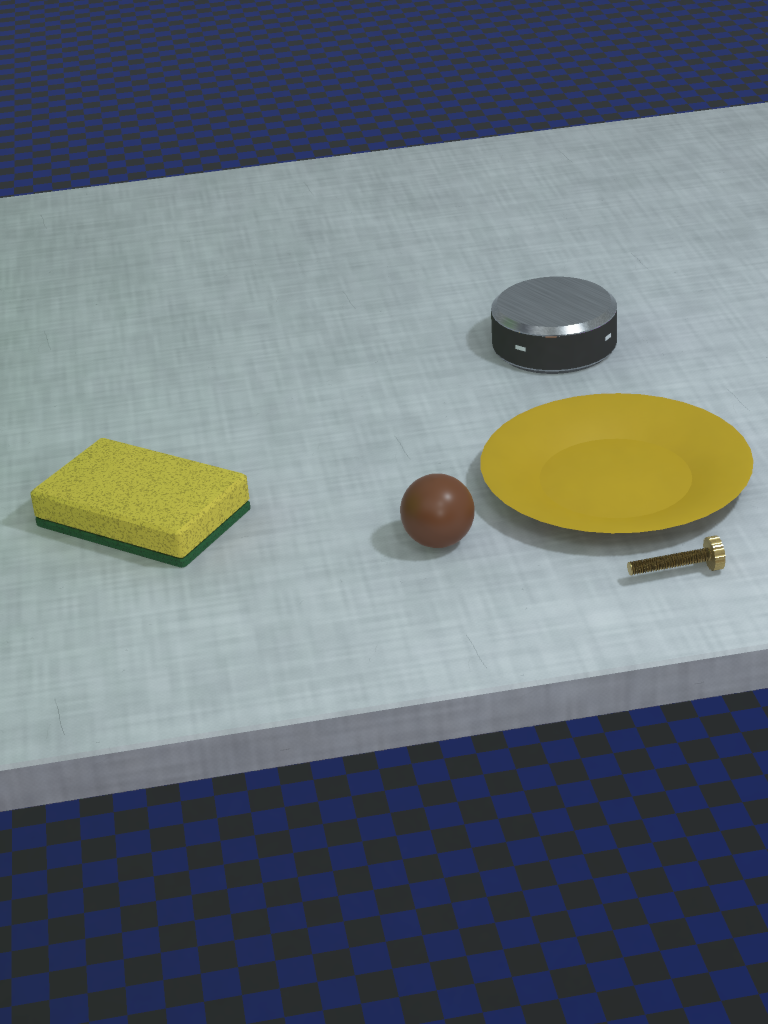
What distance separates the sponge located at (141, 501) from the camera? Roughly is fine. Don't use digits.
one hundred six centimetres
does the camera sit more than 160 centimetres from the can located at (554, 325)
nope
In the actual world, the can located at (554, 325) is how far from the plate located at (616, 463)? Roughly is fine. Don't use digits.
thirteen centimetres
